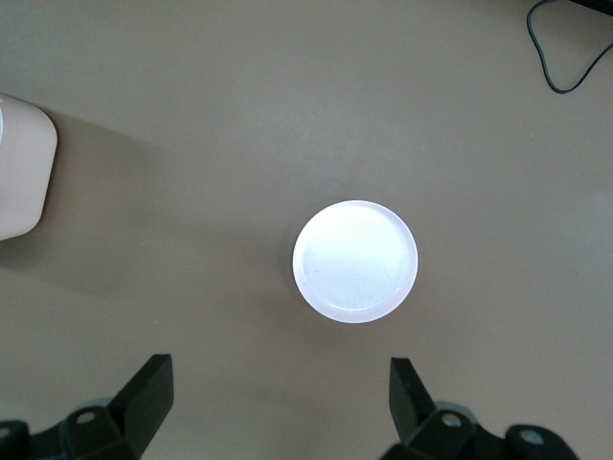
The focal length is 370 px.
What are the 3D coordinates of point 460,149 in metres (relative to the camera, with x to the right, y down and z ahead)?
(0.222, -0.120, 0.542)

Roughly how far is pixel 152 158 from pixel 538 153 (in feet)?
1.875

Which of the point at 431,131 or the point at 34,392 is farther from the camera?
the point at 34,392

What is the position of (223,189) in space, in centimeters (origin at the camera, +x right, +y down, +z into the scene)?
(-12.8, -6.3, 55.6)

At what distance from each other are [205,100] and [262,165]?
4.96 inches

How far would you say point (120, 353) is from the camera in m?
0.590

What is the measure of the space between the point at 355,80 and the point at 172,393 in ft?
1.605

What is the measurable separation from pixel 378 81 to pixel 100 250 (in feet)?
1.614

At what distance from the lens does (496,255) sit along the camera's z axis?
559 mm

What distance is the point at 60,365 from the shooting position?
1.950ft

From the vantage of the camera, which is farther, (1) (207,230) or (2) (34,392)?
(2) (34,392)

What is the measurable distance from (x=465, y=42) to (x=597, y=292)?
42.5cm

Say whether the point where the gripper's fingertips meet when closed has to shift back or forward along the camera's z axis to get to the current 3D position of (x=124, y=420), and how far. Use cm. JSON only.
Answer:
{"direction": "back", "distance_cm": 5.1}

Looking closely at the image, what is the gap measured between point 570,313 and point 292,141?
501 millimetres

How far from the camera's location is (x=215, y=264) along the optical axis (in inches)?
22.45

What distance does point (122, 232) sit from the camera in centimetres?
56.7

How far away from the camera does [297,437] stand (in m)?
0.600

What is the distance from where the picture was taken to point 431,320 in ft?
1.879

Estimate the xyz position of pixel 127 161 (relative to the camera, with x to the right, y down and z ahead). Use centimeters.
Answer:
(-27.2, -10.5, 55.4)

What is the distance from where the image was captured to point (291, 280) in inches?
22.46

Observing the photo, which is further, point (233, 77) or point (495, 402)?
point (495, 402)

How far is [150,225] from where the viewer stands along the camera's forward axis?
1.853 ft

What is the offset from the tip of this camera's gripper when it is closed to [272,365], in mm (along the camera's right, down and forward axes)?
(-47, 153, 423)

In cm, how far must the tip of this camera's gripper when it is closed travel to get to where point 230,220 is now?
41.9

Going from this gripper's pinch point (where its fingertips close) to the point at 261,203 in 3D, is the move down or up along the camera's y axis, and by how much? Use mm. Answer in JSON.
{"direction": "up", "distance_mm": 102}
